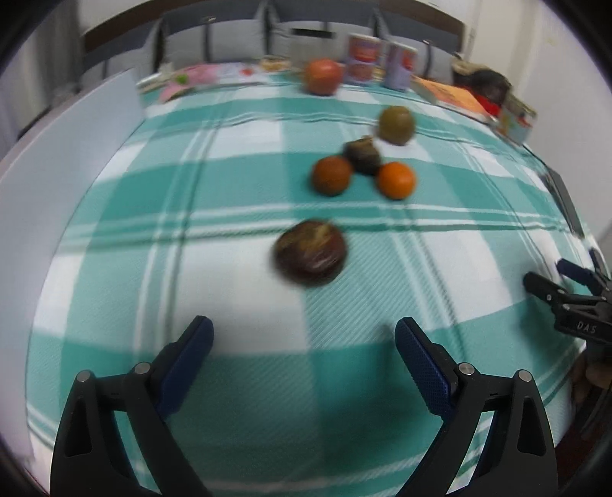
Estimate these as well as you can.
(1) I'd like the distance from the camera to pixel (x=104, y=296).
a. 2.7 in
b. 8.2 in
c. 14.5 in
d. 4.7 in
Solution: d.
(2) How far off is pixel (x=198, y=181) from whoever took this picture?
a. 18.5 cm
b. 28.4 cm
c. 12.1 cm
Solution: a.
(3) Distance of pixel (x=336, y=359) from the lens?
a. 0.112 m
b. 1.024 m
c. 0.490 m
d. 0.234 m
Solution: a.
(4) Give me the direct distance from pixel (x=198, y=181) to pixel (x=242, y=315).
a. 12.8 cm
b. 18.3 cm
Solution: a.
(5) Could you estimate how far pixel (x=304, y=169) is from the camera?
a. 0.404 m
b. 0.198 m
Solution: b.
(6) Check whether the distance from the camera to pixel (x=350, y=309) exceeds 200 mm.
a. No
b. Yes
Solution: a.
